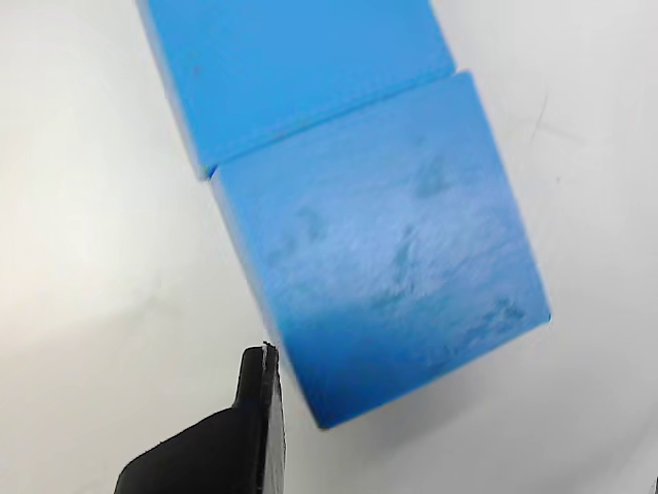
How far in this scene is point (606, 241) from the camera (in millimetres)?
202

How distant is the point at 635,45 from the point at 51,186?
0.180 m

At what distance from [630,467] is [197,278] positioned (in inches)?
5.95

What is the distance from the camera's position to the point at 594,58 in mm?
198

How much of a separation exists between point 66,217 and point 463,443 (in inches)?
4.97

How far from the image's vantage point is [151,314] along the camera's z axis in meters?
0.176

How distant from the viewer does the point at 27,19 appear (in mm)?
165

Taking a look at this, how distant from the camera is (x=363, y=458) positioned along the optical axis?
18.9 centimetres

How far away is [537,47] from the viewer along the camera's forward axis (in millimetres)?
194

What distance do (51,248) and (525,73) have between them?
140mm

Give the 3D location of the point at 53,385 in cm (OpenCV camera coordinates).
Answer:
(-7.9, 3.6, 17.1)

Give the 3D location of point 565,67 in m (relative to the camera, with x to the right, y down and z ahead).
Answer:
(0.065, -0.055, 0.196)

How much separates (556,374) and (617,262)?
0.127 ft

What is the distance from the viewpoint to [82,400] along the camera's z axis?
17.3 centimetres

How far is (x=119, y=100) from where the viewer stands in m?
0.172

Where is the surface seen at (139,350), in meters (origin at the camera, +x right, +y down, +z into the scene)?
(-0.054, 0.026, 0.176)

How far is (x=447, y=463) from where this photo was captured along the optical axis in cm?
19.4

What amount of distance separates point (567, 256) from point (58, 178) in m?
0.144
